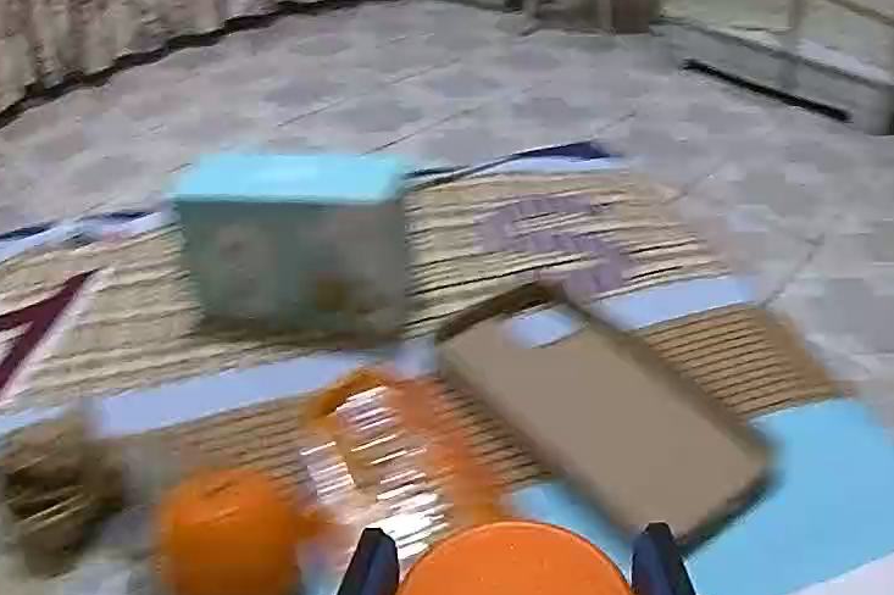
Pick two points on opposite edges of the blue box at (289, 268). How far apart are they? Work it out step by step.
Physical size ~ 8.4 cm
Opposite edges: (289, 154), (289, 333)
Apparent size = 333 - 154 = 179 px
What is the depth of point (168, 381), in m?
0.317
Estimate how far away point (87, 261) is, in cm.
38.8
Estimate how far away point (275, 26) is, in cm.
248.6
